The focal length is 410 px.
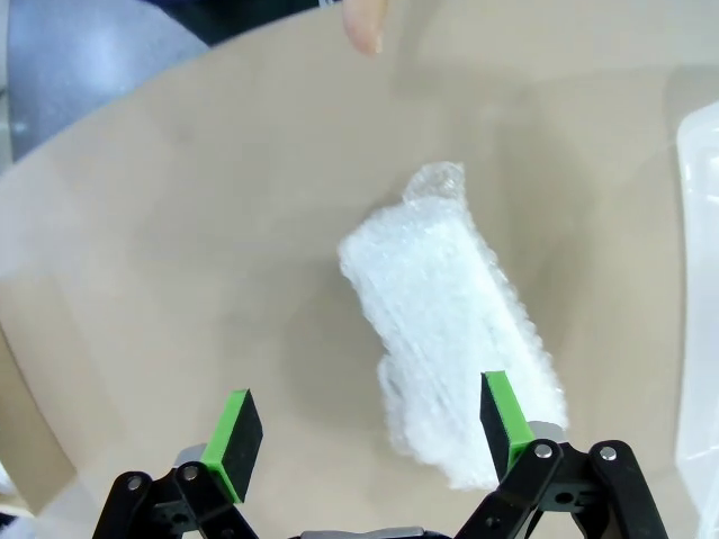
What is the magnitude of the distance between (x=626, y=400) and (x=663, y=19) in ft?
0.915

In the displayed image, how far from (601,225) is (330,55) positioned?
0.653 ft

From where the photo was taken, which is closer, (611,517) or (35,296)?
(611,517)

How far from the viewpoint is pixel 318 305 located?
0.857 ft

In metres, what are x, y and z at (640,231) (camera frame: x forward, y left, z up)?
(0.223, -0.184, 0.026)

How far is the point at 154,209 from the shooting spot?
0.859ft

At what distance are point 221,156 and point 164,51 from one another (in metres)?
1.239

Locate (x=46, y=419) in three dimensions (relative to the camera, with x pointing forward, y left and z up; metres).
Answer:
(0.332, 0.344, -0.162)

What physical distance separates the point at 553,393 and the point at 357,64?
0.211 meters

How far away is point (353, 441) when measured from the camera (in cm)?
28.1

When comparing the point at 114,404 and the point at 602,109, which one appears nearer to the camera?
the point at 602,109

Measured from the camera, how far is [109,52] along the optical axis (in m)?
1.147

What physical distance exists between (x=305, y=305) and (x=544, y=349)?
0.527ft

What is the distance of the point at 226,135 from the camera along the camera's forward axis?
0.802ft

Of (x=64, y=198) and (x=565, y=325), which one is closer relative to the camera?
(x=565, y=325)

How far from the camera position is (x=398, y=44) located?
0.219 metres

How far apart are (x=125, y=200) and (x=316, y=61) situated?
16.8 cm

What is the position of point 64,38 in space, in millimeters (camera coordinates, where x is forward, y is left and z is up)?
(1155, 1204, 946)

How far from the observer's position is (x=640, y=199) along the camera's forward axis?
21.8cm

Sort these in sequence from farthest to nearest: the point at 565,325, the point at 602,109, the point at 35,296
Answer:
the point at 35,296 → the point at 565,325 → the point at 602,109

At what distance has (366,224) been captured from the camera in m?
0.176

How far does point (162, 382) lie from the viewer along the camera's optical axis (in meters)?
0.292

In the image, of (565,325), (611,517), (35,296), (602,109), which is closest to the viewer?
(611,517)
